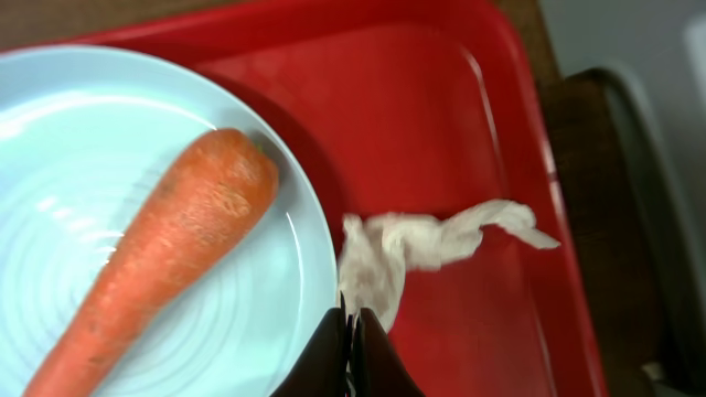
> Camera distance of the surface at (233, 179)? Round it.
12 centimetres
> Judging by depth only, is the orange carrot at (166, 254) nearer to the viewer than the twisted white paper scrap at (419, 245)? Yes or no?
yes
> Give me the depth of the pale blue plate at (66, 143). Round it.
14 centimetres
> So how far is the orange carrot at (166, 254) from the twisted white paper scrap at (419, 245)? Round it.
10 centimetres
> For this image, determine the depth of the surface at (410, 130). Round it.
16 centimetres
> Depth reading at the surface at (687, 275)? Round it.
16 centimetres
